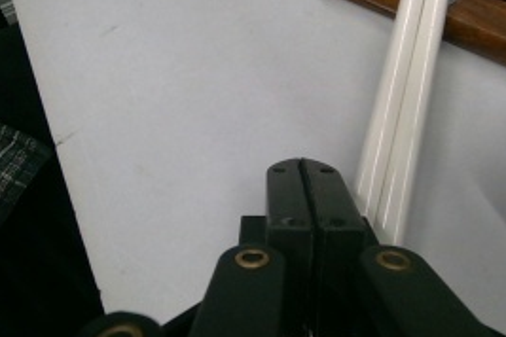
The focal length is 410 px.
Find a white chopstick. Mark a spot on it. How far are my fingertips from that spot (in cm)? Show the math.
Where the fingertips would meet: at (290, 185), depth ≈ 11.2 cm
White chopstick: at (389, 156), depth ≈ 10.7 cm
Ahead = object depth - fingertip depth = 10.7 - 11.2 = -0.5 cm
Right of the fingertips ≈ 2.5 cm
Down from the fingertips ≈ -0.8 cm
Straight-line distance = √(ahead² + right² + down²) = √((-0.5)² + 2.5² + (-0.8)²) = 2.7 cm
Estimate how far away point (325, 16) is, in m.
0.135
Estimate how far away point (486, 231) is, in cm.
10.2
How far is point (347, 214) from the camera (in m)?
0.075
